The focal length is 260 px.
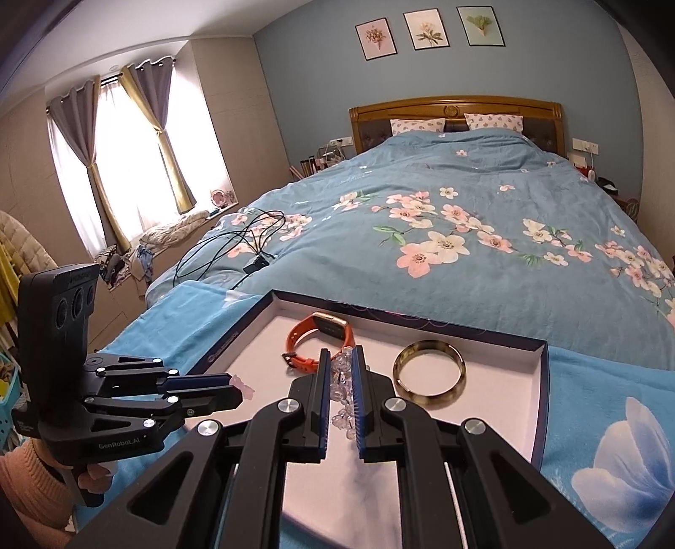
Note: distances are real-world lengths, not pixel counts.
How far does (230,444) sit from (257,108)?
299.3 cm

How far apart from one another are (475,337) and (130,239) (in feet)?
8.578

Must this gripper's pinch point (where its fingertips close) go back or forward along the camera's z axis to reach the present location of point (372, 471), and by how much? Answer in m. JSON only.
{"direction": "forward", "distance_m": 0.021}

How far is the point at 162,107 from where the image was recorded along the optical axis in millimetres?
1539

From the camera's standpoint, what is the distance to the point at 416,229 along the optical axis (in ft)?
1.673

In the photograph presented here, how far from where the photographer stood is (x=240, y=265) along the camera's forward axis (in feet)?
2.341

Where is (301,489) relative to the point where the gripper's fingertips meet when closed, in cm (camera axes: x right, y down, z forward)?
(-2.8, 10.6, 1.7)

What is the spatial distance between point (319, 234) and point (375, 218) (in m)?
0.136

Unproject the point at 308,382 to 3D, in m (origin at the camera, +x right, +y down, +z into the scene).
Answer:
(-0.012, 0.035, 0.096)

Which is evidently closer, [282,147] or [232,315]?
[232,315]

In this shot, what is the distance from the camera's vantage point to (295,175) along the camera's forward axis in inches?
107.99

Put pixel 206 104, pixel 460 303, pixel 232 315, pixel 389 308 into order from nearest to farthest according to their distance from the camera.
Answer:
pixel 232 315 → pixel 460 303 → pixel 389 308 → pixel 206 104

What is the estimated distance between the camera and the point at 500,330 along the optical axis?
0.310 m

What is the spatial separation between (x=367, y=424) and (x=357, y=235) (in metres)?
0.483

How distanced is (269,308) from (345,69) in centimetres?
245.6

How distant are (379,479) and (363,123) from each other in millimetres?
2413

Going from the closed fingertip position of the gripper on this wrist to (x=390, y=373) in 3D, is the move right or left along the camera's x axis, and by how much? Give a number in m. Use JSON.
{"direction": "right", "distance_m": 0.043}

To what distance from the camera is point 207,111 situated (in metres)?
1.730

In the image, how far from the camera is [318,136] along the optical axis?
2.306m

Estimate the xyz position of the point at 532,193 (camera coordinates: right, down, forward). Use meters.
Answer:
(0.708, -0.362, 0.699)

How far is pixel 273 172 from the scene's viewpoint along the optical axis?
2559 millimetres

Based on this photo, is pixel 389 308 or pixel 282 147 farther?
pixel 282 147

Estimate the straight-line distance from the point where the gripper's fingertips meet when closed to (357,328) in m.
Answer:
0.133

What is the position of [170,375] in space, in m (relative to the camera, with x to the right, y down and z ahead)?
(-0.125, 0.062, 0.156)

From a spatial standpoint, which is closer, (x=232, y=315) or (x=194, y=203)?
(x=232, y=315)

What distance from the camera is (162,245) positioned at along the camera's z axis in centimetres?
175.5

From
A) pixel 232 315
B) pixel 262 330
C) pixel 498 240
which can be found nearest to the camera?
pixel 262 330
